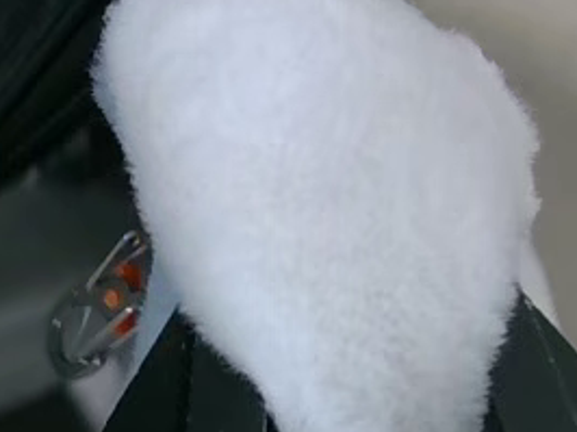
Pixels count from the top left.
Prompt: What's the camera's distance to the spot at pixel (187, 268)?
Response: About 7.2 centimeters from the camera.

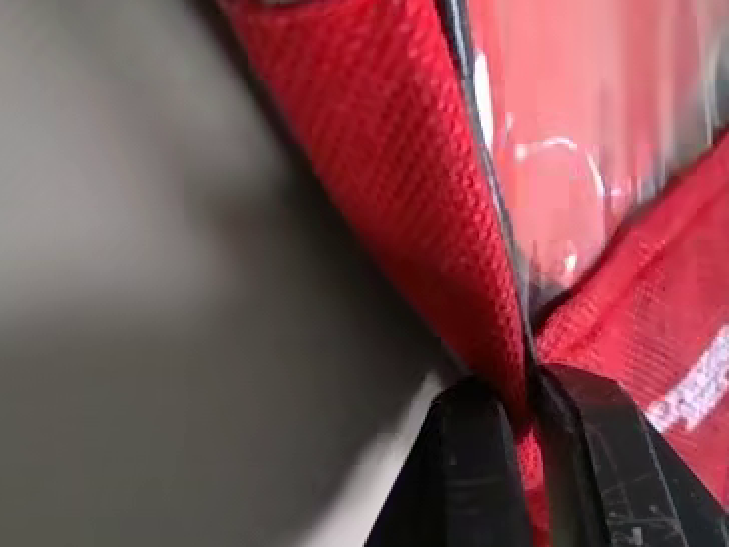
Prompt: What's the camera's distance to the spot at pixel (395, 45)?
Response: About 6.5 centimeters from the camera.

